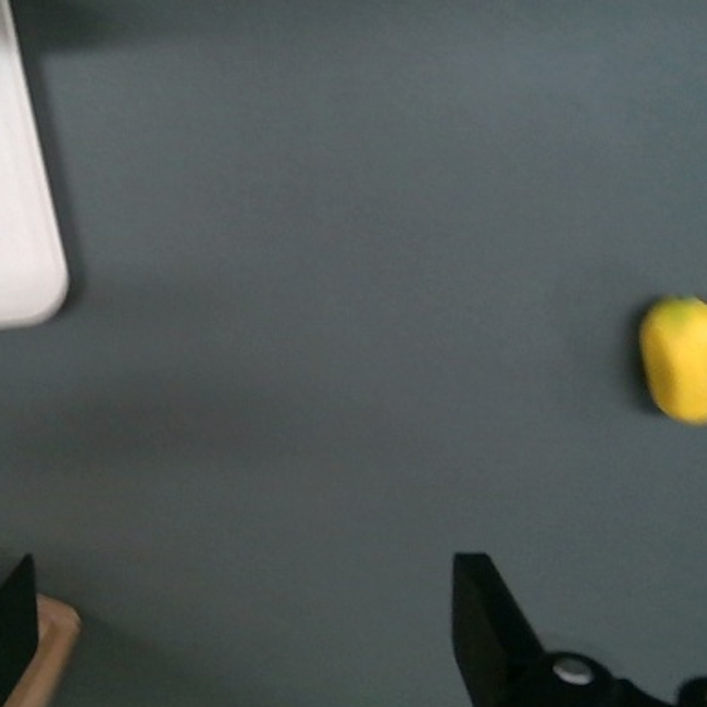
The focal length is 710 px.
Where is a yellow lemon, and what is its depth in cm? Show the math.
Location: (689, 349)
Edges: (682, 297), (700, 423)
Span in pixels = sqrt((700 - 682)^2 + (423 - 297)^2) = 127 px
Physical span ≈ 8.0 cm
Distance = focal length * physical span / span in pixels = 710 * 8.0 / 127 = 44.7 cm
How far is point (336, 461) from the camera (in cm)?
50.3
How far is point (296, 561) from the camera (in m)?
0.528
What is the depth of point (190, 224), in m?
0.457
